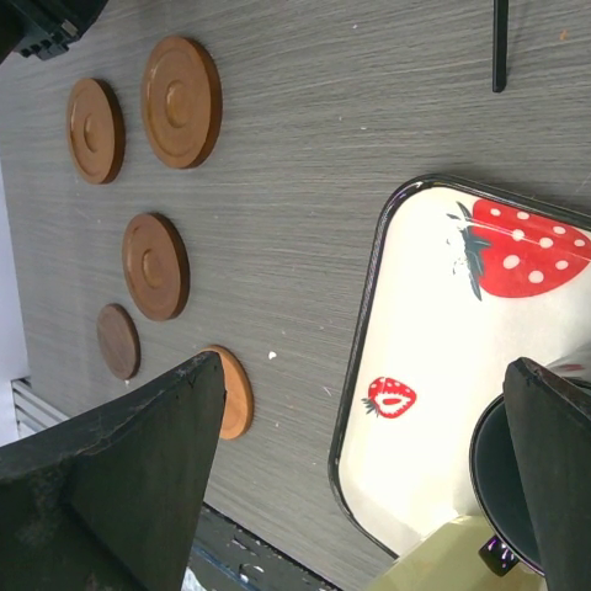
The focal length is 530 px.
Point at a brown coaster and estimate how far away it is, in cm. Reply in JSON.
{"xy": [182, 80], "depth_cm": 45.0}
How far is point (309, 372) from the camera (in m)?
0.43
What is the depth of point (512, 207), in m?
0.29
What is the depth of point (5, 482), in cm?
6.3
